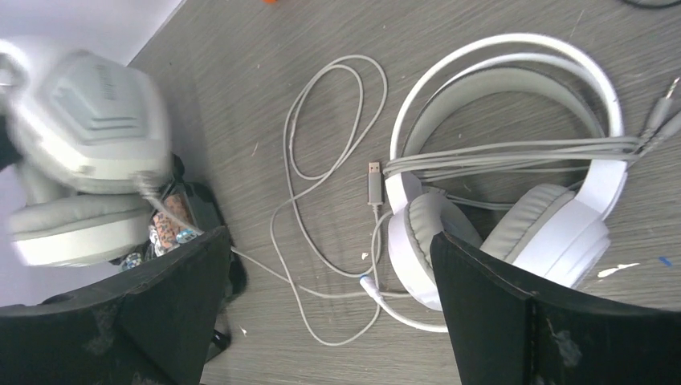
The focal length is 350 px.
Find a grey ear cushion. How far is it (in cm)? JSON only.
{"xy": [540, 204], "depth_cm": 22.3}
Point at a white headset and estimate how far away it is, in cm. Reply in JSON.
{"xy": [547, 238], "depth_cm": 21.3}
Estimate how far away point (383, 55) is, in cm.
38.5
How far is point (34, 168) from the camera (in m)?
0.237
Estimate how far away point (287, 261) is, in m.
0.492
